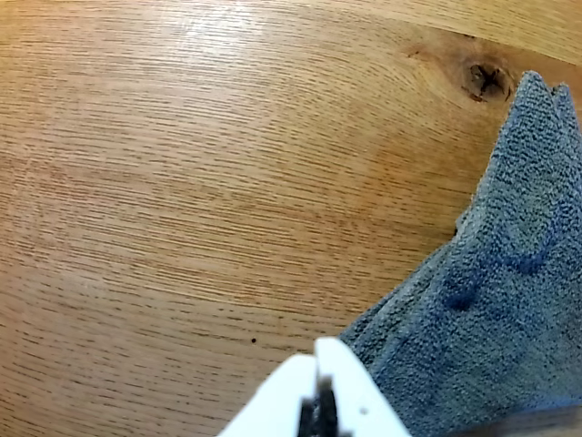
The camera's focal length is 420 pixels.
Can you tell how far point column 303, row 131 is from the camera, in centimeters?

15.2

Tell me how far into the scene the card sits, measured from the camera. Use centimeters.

Not found

